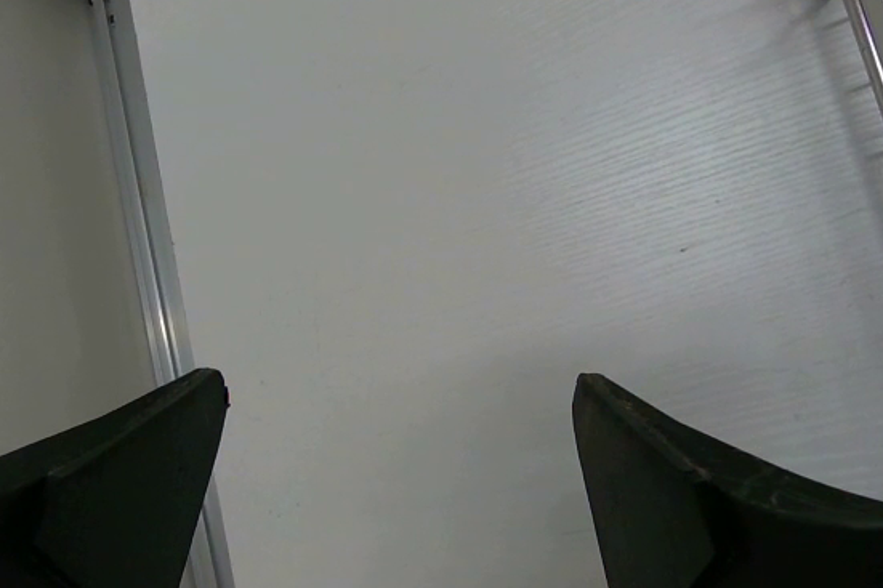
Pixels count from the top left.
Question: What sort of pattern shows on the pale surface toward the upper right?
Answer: fine, wavy parallel lines

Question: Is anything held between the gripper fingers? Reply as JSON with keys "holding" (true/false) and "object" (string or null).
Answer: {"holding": false, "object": null}

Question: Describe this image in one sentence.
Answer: Two dark gripper fingers are spread apart over a mostly bare whitish surface, with a silver metal strip running down the left side and a shiny metal bar in the top right corner.

Question: Is the metal rail at 141,213 or the spot at 878,23 nearer my end effector? Tell me briefly.
Answer: That would be the spot at 878,23.

